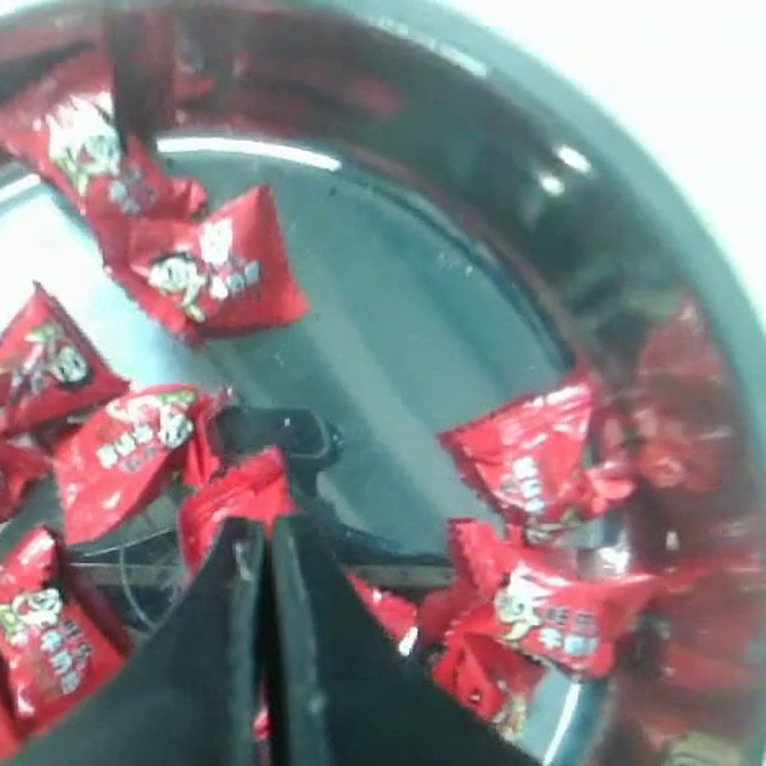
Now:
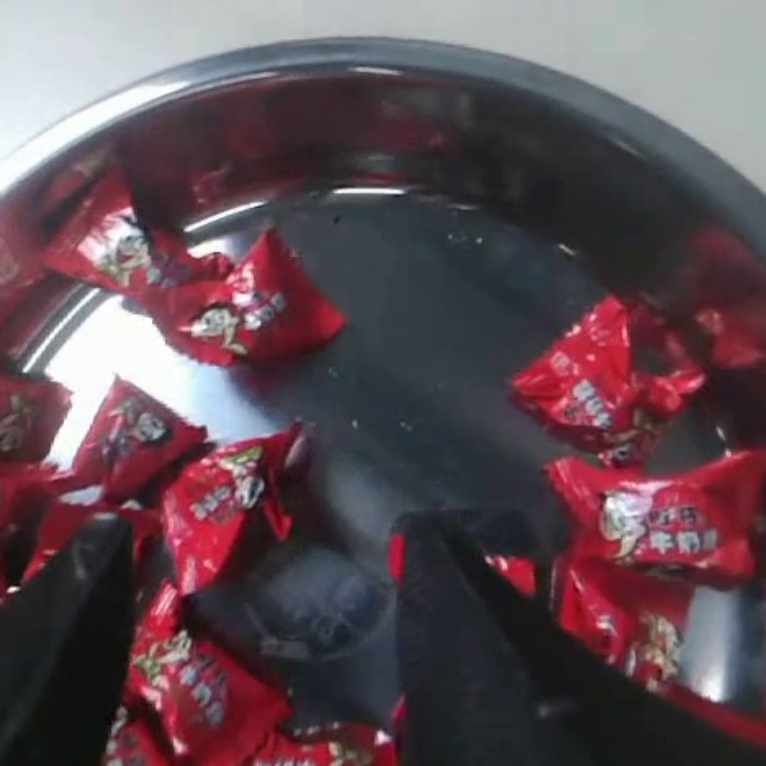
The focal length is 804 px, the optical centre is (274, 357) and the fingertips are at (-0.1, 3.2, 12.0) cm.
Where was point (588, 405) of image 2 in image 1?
[525, 485]
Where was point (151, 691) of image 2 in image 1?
[7, 648]
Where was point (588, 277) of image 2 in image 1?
[558, 348]
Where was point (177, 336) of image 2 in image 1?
[129, 275]
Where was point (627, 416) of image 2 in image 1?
[559, 511]
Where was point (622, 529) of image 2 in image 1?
[519, 615]
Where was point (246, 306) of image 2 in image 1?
[216, 269]
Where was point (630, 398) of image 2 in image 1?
[569, 496]
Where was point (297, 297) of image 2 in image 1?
[270, 272]
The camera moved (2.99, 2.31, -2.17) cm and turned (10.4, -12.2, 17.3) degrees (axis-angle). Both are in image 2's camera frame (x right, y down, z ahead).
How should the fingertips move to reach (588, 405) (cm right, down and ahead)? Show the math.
Match in image 1: (525, 485)
Lens distortion: small
Corrected for the turn = (525, 485) rotated by (-10.4, 12.2, -17.3) degrees = (798, 538)
Parallax in x = 798 − 588 = 210 px
Pixels from centre = 798 − 274 = 524 px
Depth = (focal length × move right − pixels from centre × move ahead) ÷ parallax = (804 × 2.99 − 524 × (-2.17)) ÷ 210 = (2403.96 − (-1137.08)) ÷ 210 = 3541.04 ÷ 210 = 16.9 cm
Right of the camera = (x − centre x) × depth ÷ focal length = (588 − 274) × 16.9 ÷ 804 = 6.6 cm
Down from the camera = (y − centre y) × depth ÷ focal length = (405 − 357) × 16.9 ÷ 804 = 1.0 cm
Offset = (right, down, depth) − fingertips = (6.6, 1.0, 16.9) − (-0.1, 3.2, 12.0) = (6.7, -2.2, 4.9) cm
Between the fingers? no
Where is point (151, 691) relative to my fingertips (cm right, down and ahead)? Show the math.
Match in image 1: (7, 648)
Lens distortion: small
Corrected for the turn = (7, 648) rotated by (-10.4, 12.2, -17.3) degrees = (294, 857)
Parallax in y = 857 − 691 = 166 px
Pixels from centre = 857 − 357 = 500 px
Depth = (focal length × move down − pixels from centre × move ahead) ÷ parallax = (804 × 2.31 − 500 × (-2.17)) ÷ 166 = (1857.24 − (-1085)) ÷ 166 = 2942.24 ÷ 166 = 17.7 cm
Right of the camera = (x − centre x) × depth ÷ focal length = (151 − 274) × 17.7 ÷ 804 = -2.7 cm
Down from the camera = (y − centre y) × depth ÷ focal length = (691 − 357) × 17.7 ÷ 804 = 7.4 cm
Offset = (right, down, depth) − fingertips = (-2.7, 7.4, 17.7) − (-0.1, 3.2, 12.0) = (-2.6, 4.2, 5.7) cm
Between the fingers? no
